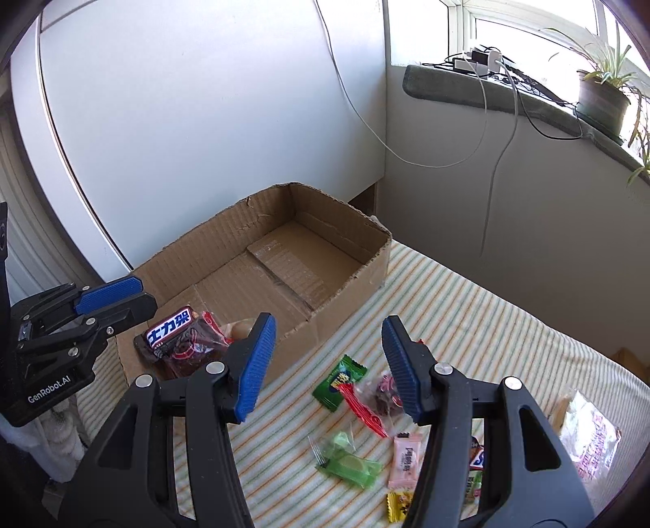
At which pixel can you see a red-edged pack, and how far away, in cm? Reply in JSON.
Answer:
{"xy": [375, 401], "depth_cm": 16.2}

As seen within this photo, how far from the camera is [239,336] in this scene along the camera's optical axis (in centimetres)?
20.5

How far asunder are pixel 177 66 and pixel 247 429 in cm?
37.4

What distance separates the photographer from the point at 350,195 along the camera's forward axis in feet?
1.918

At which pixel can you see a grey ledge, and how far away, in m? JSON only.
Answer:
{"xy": [508, 97], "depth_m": 0.306}

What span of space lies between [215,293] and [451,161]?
52.8cm

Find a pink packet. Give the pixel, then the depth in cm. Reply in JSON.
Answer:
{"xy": [406, 458], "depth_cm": 13.4}

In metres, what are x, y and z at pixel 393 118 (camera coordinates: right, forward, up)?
(0.162, 0.524, 0.334)

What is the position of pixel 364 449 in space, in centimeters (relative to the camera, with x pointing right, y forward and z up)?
(2.9, 14.7, -14.7)

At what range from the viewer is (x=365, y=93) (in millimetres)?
441

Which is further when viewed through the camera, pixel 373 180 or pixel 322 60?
pixel 373 180

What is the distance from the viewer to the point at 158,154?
229 mm

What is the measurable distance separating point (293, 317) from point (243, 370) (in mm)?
159

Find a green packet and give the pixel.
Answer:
(339, 381)

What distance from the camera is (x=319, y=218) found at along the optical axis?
0.980 ft

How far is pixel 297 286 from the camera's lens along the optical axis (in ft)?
0.834

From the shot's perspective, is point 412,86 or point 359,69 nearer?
point 359,69

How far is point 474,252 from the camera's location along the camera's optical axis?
56.0cm

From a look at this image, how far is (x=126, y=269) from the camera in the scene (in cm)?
24.6

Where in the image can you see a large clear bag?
(589,436)

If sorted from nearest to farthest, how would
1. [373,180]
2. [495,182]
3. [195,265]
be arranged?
1. [195,265]
2. [495,182]
3. [373,180]

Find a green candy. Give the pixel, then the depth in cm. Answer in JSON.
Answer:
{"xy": [351, 464], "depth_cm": 13.5}

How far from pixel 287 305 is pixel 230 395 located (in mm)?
176
